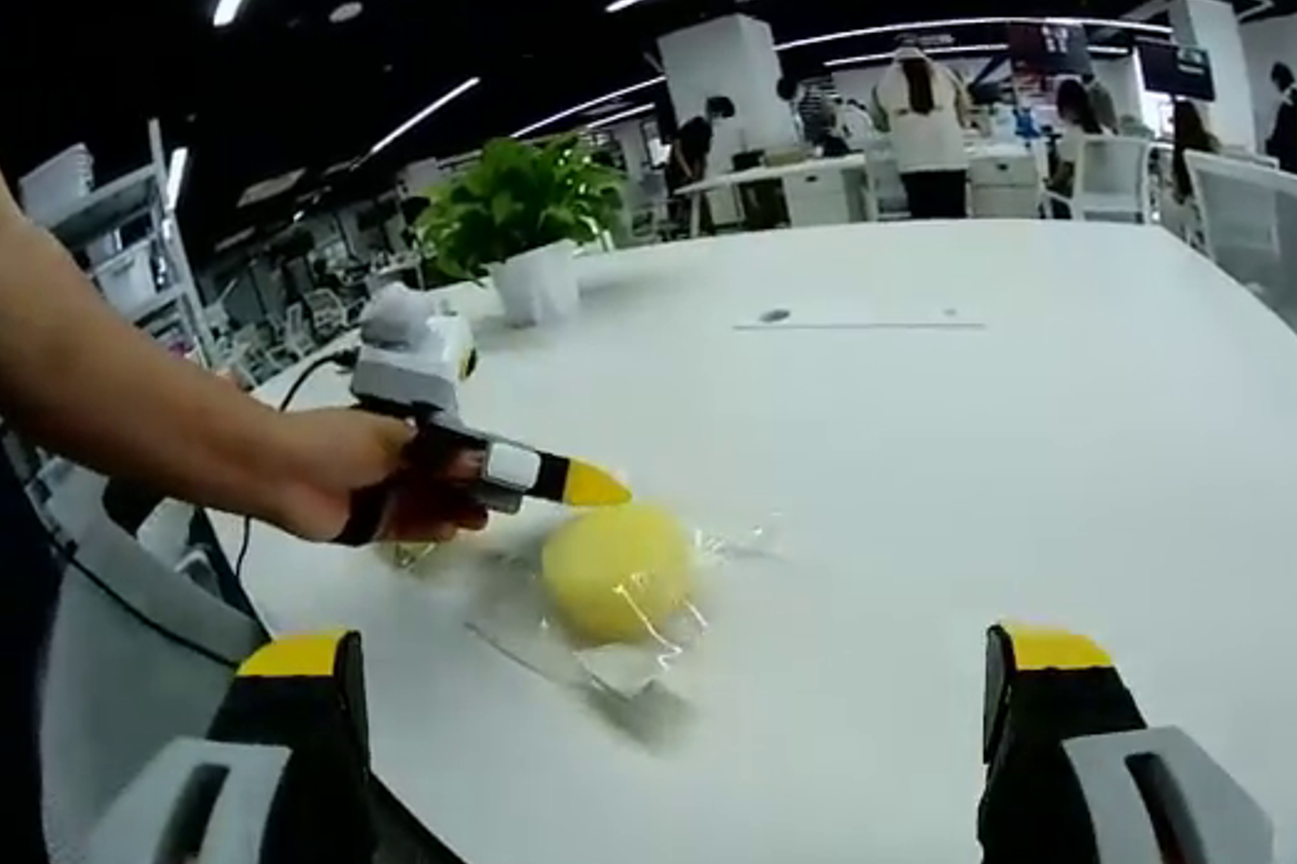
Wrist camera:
**Question:** What's the actual width across the round yellow silicone block, in cm? No need to be exact.
**Answer:** About 8 centimetres.

**Question:** Tell me which of the potted plant and the round yellow silicone block sits nearer to the lens.
**Answer:** The round yellow silicone block.

**Question:** If I drew a straight line from the potted plant at (514, 217) to the round yellow silicone block at (613, 563), how long would it be, in cm? No need to be exact.
**Answer:** About 69 centimetres.

